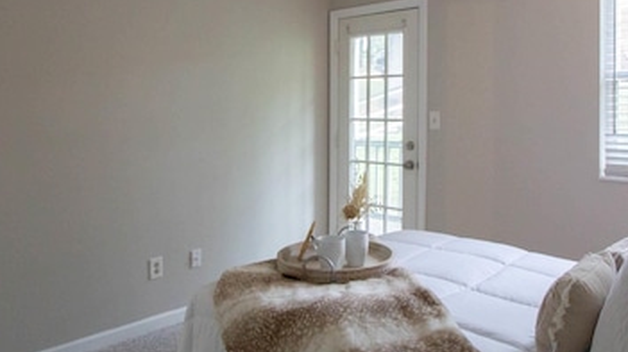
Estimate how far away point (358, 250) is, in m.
1.968
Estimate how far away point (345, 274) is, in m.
1.864
